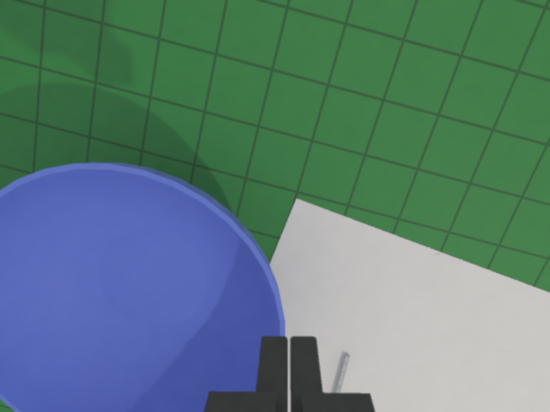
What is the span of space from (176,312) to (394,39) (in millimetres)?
234

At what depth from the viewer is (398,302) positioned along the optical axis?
28.5 centimetres

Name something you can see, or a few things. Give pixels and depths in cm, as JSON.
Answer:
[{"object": "bowl", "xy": [126, 293], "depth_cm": 29.0}, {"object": "hex key", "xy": [342, 372], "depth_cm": 30.1}]

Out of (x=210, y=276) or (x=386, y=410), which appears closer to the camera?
(x=210, y=276)

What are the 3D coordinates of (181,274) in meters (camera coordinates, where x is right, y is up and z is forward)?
(-0.066, -0.049, 0.283)

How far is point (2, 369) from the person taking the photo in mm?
254

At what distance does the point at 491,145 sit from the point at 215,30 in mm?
184

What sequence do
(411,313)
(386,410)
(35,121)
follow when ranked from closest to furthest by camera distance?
(35,121), (411,313), (386,410)

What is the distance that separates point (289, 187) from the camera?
0.868 feet

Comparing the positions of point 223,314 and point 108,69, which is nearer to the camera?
point 108,69

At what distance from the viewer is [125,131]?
10.19 inches

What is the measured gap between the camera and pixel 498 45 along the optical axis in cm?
23.2

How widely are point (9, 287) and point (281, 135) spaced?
20.3 cm

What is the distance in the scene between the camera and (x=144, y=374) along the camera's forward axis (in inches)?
11.54

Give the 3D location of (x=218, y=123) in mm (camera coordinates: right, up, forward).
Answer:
(-36, 53, 254)

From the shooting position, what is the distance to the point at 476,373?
300 mm

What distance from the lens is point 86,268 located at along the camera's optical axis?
284 mm

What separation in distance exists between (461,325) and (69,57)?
0.32m
